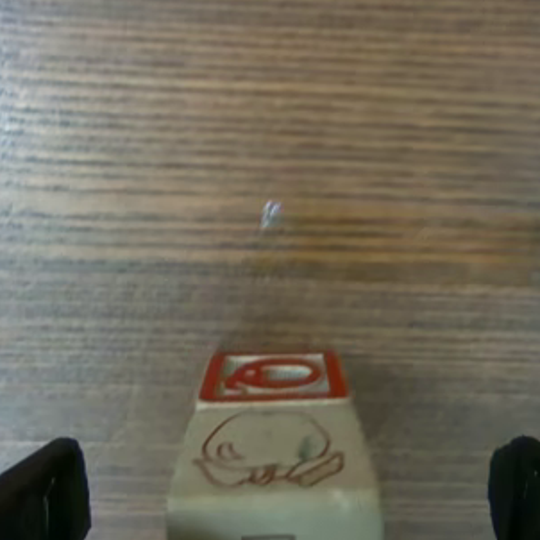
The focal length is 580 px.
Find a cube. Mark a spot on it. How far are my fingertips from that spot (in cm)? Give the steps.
Where the fingertips would meet: pixel (295, 469), depth: about 9.5 cm
Cube: pixel (272, 497), depth: about 8.0 cm
Forward = object depth - fingertip depth = 8.0 - 9.5 = -1.5 cm
Right of the fingertips: about -0.3 cm
Down from the fingertips: about -0.2 cm
Total distance = sqrt(forward^2 + right^2 + down^2) = sqrt((-1.5)^2 + (-0.3)^2 + (-0.2)^2) = 1.5 cm
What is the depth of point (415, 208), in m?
0.133
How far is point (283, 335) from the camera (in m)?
0.137
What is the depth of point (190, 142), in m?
0.129
